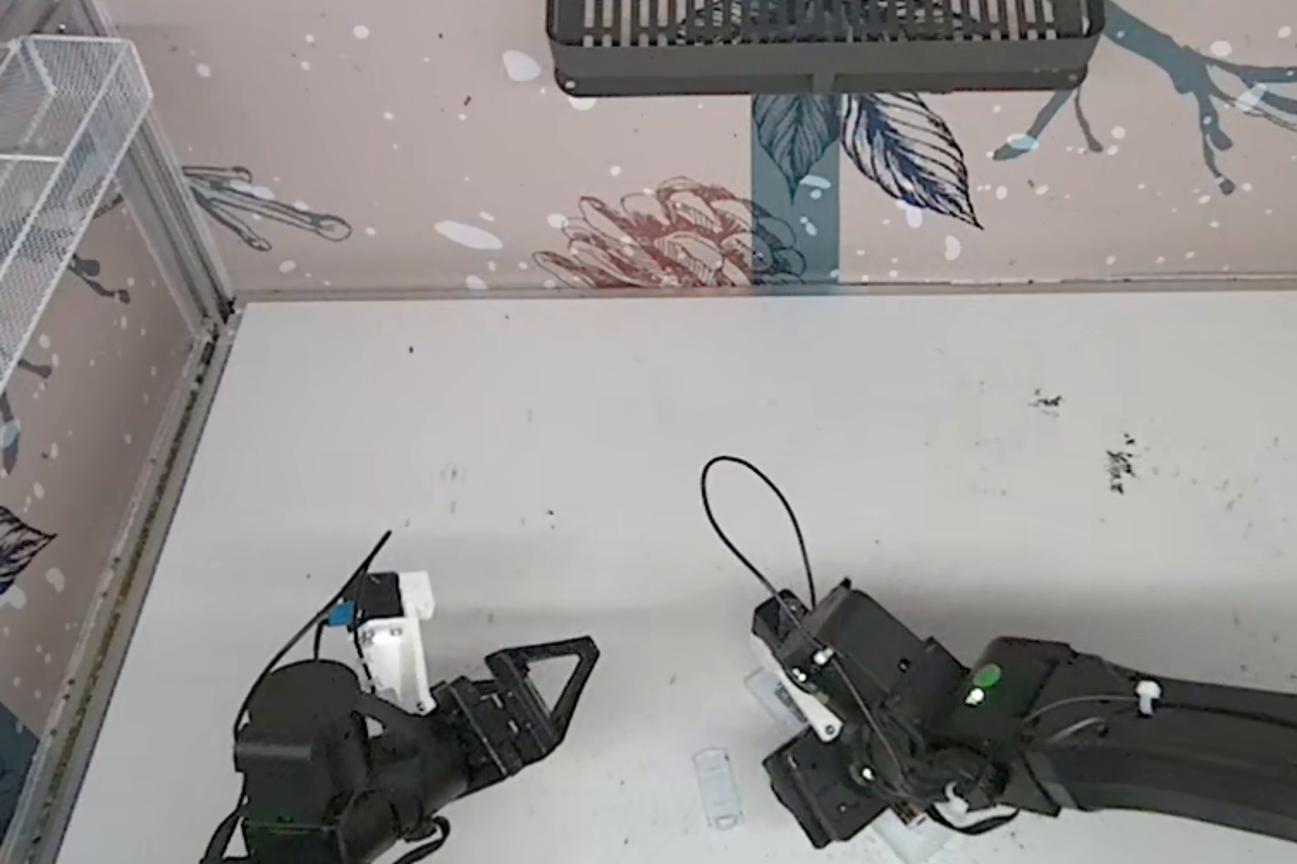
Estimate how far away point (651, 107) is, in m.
1.152
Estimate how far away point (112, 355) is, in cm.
115.7
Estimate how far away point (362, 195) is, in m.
1.222
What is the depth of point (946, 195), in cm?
122.5
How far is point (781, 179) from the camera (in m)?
1.212
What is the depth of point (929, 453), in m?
1.120
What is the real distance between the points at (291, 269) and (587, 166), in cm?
34.1
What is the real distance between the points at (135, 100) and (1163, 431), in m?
0.895
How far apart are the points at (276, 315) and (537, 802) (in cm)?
60.9
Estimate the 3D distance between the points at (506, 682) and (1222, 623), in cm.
59.1
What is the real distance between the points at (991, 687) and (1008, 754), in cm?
4.0
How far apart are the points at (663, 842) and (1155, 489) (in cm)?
52.0
